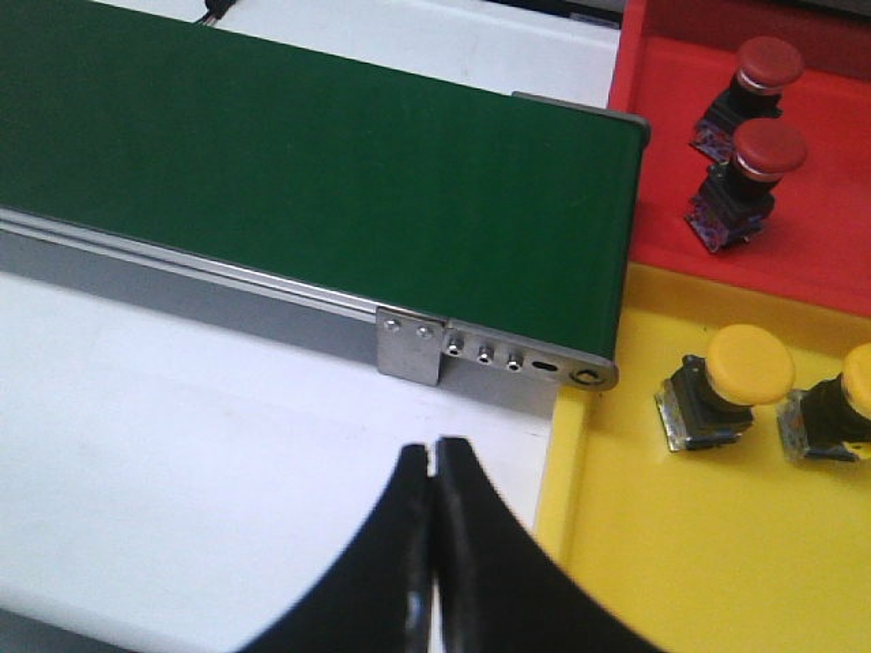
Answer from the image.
- Suppose I mirror this picture across its horizontal axis. Would the red button @ (772, 64) then appear on the right or left?
= right
- If you swept your eyes down from the top edge of the picture, which of the yellow button @ (751, 370) or the red button @ (772, 64) would you come to first?
= the red button
